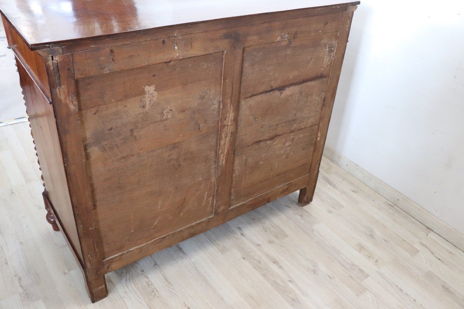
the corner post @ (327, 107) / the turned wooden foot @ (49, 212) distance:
1.22 meters.
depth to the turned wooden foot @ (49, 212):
2.56 meters.
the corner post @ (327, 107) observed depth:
2.58 meters.
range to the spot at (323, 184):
3.03 meters.
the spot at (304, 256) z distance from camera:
2.56 meters.
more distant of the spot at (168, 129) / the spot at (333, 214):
The spot at (333, 214).
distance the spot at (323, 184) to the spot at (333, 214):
0.25 meters.
